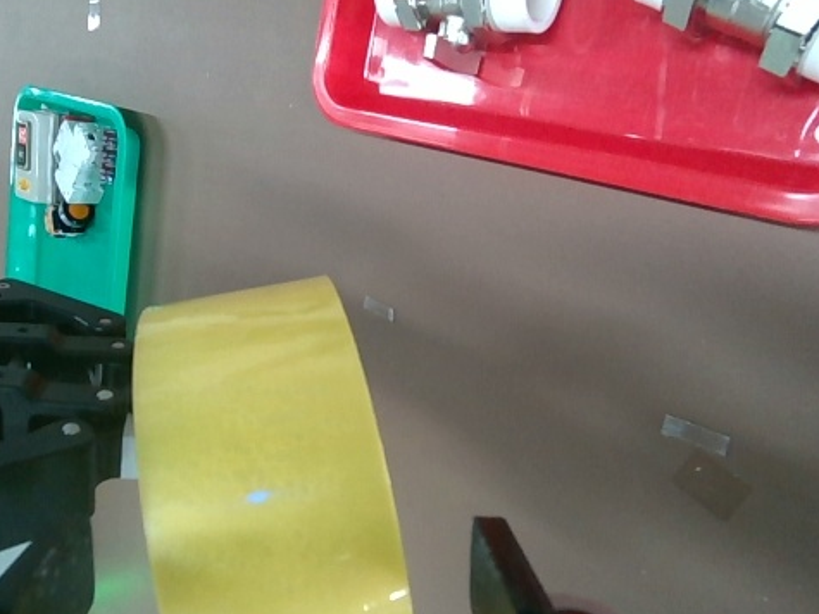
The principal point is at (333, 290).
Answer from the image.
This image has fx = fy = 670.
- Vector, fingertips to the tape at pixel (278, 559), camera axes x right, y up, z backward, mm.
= [-3, -8, -5]
